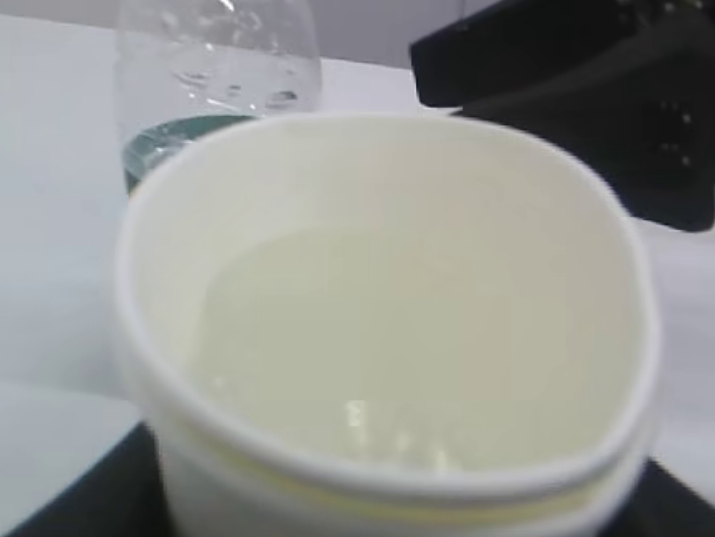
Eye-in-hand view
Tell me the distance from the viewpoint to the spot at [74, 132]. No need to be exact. The camera is 41 cm from the spot at [74, 132].
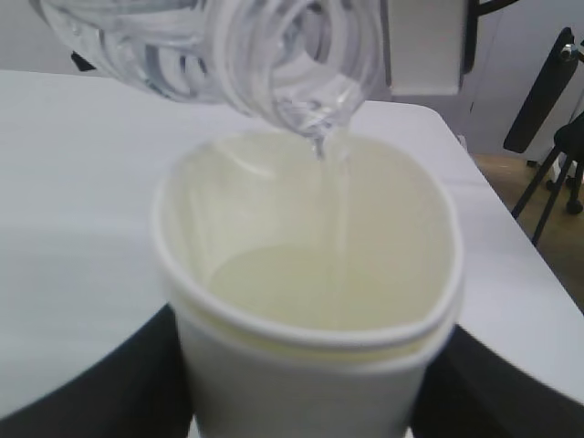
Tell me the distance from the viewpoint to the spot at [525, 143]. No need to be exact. The camera is 127 cm from the spot at [525, 143].
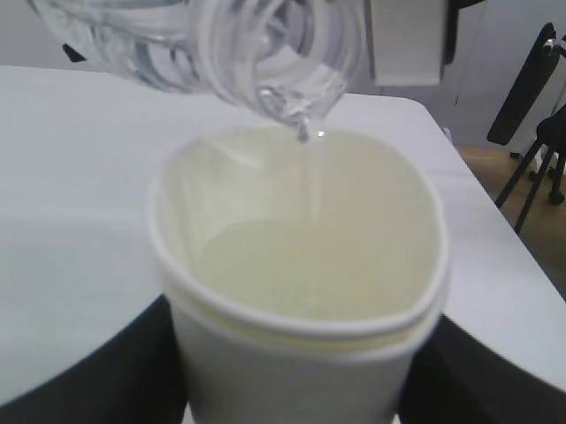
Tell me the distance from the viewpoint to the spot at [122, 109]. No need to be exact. The camera is 44 cm from the spot at [122, 109].
